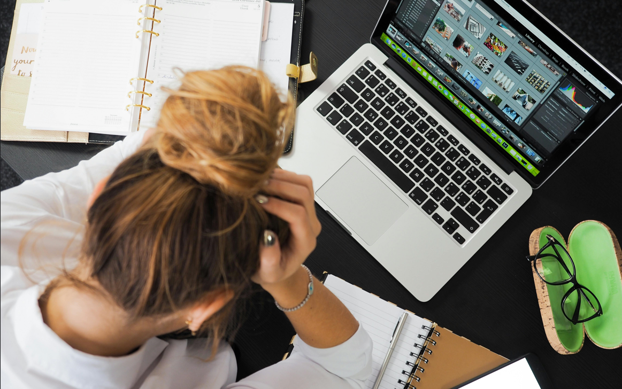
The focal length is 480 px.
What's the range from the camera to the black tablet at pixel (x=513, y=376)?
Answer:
Roughly 60.9 cm.
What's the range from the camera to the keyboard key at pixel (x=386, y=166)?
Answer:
Roughly 67.1 cm.
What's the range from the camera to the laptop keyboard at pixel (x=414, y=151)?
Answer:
Roughly 67.4 cm.
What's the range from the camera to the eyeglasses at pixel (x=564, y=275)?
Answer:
Roughly 64.7 cm.
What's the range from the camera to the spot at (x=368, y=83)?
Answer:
Roughly 68.5 cm.
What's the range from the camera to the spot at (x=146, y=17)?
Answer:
Roughly 65.7 cm.
